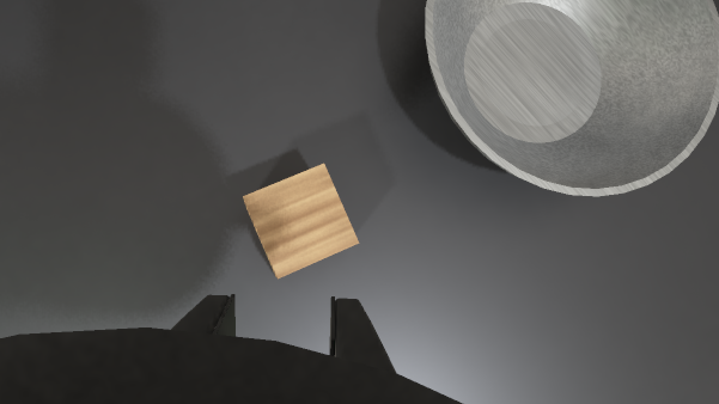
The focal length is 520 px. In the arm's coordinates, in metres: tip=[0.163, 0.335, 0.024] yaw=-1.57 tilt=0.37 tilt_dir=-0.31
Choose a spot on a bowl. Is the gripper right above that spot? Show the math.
Bowl: pixel (574, 51)
Going straight down, the gripper lands at: (275, 300)
Offset right in the picture: about 0.137 m
Offset up in the picture: about 0.120 m
Picture right, in the arm's axes = (cos(yaw), sin(yaw)) = (cos(-1.57), sin(-1.57)) = (0.001, -1.000)
Picture up, in the arm's axes = (-sin(yaw), cos(yaw)) = (1.000, 0.001)
Move = offset right * picture right + offset up * picture up = 0.137 * (0.001, -1.000) + 0.120 * (1.000, 0.001) = (0.120, -0.137) m
New position = tip + move = (0.163, 0.335) + (0.120, -0.137) = (0.283, 0.198) m
Length of the move = sqrt(0.120^2 + (-0.137)^2) = 0.182 m
Lined up (within 0.02 m)? 0.182 >= 0.02, so no
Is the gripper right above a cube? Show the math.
Cube: pixel (300, 220)
Going straight down, the gripper lands at: (275, 300)
Offset right in the picture: about 0.007 m
Offset up in the picture: about 0.032 m
Picture right, in the arm's axes = (cos(yaw), sin(yaw)) = (cos(-1.57), sin(-1.57)) = (0.001, -1.000)
Picture up, in the arm's axes = (-sin(yaw), cos(yaw)) = (1.000, 0.001)
Move = offset right * picture right + offset up * picture up = 0.007 * (0.001, -1.000) + 0.032 * (1.000, 0.001) = (0.032, -0.007) m
New position = tip + move = (0.163, 0.335) + (0.032, -0.007) = (0.195, 0.328) m
Length of the move = sqrt(0.032^2 + (-0.007)^2) = 0.033 m
Lined up (within 0.02 m)? 0.033 >= 0.02, so no
